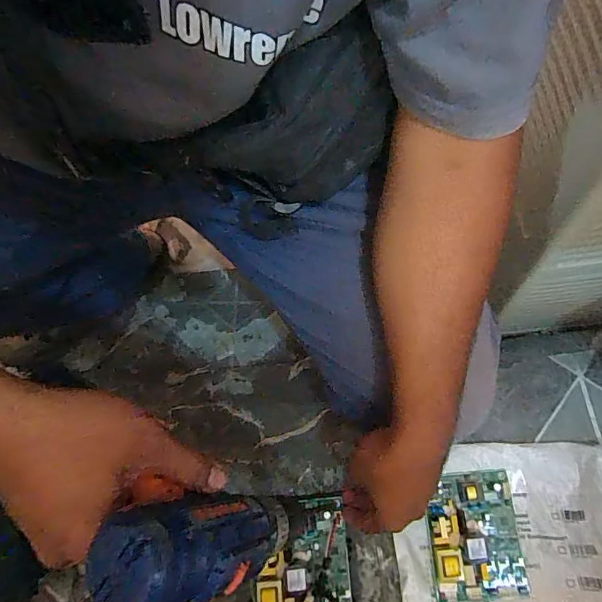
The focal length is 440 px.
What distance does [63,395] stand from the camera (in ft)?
0.861

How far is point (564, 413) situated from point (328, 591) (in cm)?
34.1

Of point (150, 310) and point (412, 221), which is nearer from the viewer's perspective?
point (412, 221)

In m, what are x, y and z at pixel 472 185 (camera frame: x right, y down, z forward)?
(0.113, -0.076, 0.283)

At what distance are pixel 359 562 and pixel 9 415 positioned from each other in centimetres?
39.6

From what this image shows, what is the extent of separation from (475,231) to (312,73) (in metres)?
0.145

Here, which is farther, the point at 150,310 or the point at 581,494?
the point at 150,310

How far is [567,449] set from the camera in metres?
0.484

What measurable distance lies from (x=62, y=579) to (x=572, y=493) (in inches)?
22.62

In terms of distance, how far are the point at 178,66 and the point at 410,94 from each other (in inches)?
5.50

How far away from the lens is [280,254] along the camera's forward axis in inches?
15.89

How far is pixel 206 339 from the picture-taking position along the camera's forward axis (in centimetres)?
67.1

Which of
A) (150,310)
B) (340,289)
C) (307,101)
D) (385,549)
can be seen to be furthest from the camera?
(150,310)

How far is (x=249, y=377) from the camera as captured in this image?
60.6 centimetres

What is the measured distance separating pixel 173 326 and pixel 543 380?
0.523 metres

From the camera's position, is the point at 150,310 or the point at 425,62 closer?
the point at 425,62

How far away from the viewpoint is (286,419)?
0.553 m

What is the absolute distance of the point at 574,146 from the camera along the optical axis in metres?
0.319

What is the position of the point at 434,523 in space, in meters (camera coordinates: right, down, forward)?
(0.147, 0.244, 0.470)

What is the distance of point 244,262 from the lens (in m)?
0.441

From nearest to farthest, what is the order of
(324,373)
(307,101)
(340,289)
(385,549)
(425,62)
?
1. (425,62)
2. (307,101)
3. (340,289)
4. (324,373)
5. (385,549)

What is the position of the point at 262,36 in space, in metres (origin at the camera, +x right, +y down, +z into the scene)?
(-0.020, -0.141, 0.240)

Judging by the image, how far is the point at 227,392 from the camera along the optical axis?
590 millimetres
